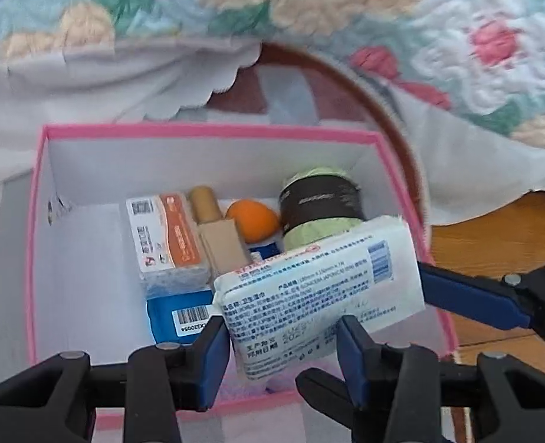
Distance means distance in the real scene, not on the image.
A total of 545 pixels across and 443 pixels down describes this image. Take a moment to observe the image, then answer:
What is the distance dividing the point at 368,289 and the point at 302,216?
8.66 inches

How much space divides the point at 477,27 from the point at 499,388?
12.10 inches

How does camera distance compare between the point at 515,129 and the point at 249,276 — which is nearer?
the point at 249,276

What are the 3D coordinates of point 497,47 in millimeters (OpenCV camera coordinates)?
(181, -141, 303)

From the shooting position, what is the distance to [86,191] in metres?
0.36

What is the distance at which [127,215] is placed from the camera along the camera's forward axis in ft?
1.15

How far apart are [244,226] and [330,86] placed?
158 mm

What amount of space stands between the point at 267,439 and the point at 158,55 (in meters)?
0.35

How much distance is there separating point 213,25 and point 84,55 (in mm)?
115

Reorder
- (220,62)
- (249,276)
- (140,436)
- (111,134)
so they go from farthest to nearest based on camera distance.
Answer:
(220,62)
(111,134)
(249,276)
(140,436)

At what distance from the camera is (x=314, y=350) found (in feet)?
0.50

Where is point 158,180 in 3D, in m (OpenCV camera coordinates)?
(-0.100, -0.036, 0.377)

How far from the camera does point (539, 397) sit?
0.08 m

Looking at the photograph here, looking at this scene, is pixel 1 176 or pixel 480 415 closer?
pixel 480 415

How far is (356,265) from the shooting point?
0.496 ft

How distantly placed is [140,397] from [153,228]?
0.919 feet

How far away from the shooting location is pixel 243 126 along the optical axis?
1.116 ft

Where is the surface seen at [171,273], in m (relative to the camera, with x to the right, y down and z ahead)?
(-0.077, 0.039, 0.328)

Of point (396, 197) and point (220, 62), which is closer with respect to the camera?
point (396, 197)

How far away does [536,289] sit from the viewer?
14.6 cm

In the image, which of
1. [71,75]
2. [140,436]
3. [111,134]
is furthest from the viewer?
[71,75]

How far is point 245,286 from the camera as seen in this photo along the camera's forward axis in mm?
142

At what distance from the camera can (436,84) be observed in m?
0.35
